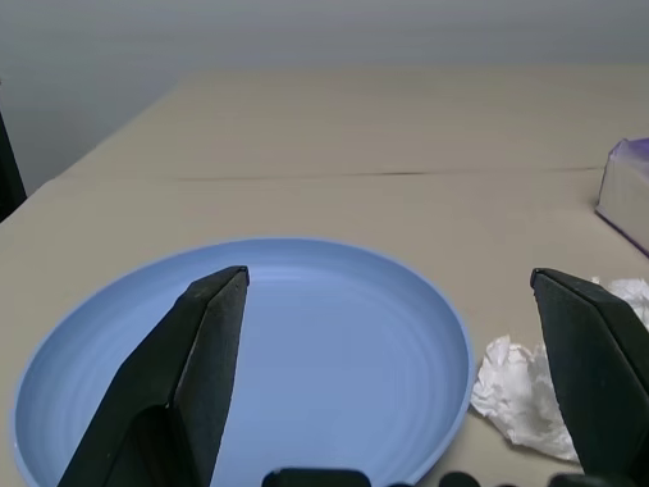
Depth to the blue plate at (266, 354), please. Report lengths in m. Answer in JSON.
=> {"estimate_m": 0.250}
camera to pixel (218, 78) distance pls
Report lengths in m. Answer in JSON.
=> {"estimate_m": 0.982}
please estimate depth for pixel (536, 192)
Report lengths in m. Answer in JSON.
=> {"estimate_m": 0.424}
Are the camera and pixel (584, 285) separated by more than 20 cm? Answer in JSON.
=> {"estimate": false}
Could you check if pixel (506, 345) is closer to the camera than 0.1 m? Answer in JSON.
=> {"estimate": false}
